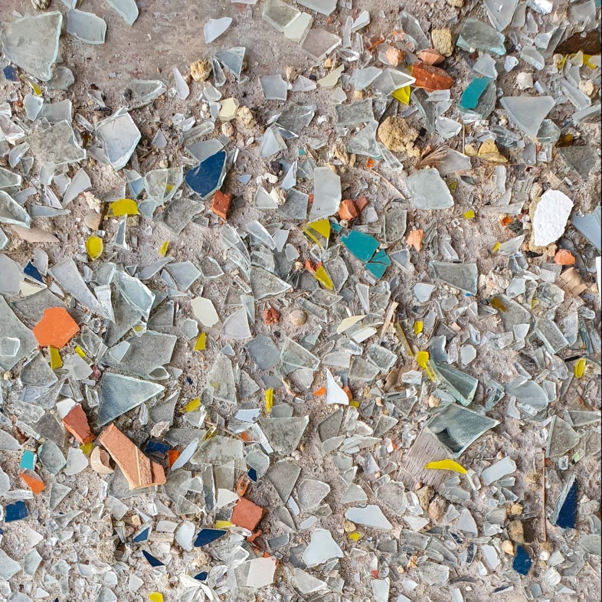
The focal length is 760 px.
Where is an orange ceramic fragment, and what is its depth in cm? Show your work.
Location: (55, 328)
Opposite edges: (37, 340), (72, 318)
Size in pixels = √((72 - 37)² + (340 - 318)²) = 41 px
Real size ≈ 2.4 cm
Depth = focal length · real size / size in pixels = 760 · 2.4 / 41 = 44.5 cm
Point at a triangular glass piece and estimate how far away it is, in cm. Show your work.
Location: (123, 395)
Opposite edges: (99, 405), (160, 384)
Size in pixels = √((160 - 99)² + (405 - 384)²) = 65 px
Real size ≈ 3.9 cm
Depth = focal length · real size / size in pixels = 760 · 3.9 / 65 = 45.6 cm
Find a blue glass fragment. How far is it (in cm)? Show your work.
Location: (567, 506)
Opposite edges: (562, 528), (572, 477)
Size in pixels = √((572 - 562)² + (528 - 477)²) = 52 px
Real size ≈ 3.1 cm
Depth = focal length · real size / size in pixels = 760 · 3.1 / 52 = 45.3 cm
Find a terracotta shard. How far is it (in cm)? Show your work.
Location: (131, 459)
Opposite edges: (102, 431), (156, 484)
Size in pixels = √((156 - 102)² + (484 - 431)²) = 76 px
Real size ≈ 4.6 cm
Depth = focal length · real size / size in pixels = 760 · 4.6 / 76 = 46.0 cm
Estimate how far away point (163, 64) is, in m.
0.44
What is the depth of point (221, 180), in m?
0.44
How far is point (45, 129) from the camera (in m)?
0.44
